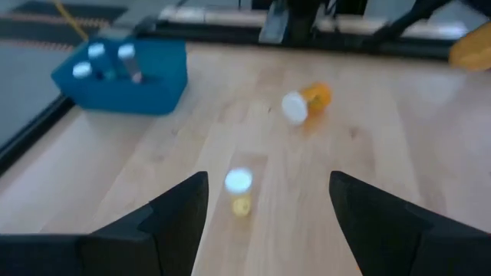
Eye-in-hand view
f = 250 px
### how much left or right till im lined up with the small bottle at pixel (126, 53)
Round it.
21 cm to the left

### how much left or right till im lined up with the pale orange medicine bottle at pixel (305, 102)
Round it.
7 cm to the right

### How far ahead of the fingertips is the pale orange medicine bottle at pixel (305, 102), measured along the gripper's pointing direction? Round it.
25 cm

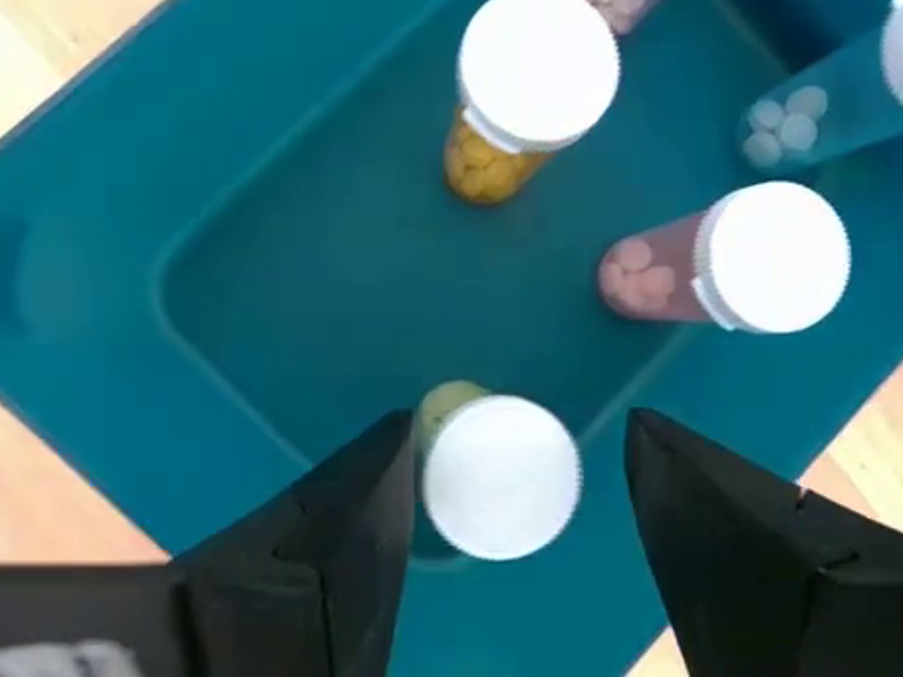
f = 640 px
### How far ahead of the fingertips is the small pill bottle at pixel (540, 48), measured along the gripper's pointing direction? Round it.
2 cm

